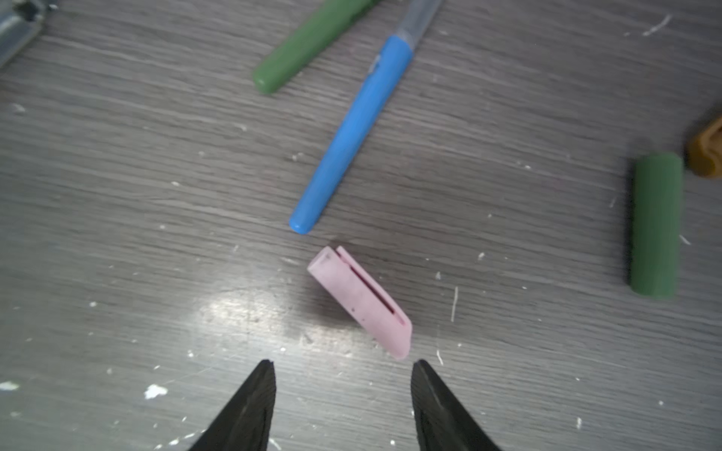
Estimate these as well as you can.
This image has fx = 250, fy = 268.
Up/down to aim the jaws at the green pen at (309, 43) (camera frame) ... up
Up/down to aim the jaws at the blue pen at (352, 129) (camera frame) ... up
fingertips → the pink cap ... 30mm
